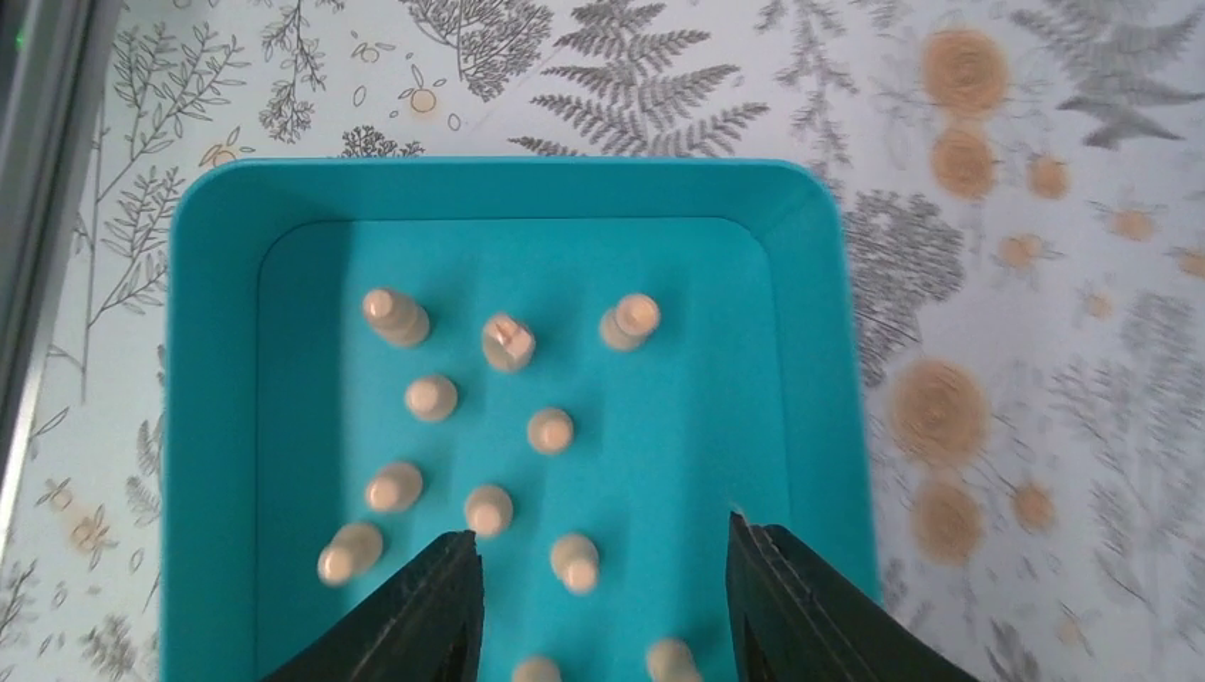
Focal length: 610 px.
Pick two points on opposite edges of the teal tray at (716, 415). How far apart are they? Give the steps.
Physical span ≈ 18.3 cm
Edges: (166, 420), (861, 420)
Span in the image = 861 − 166 = 695 px
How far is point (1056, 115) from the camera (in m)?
0.26
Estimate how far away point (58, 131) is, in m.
0.21
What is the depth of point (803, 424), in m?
0.21
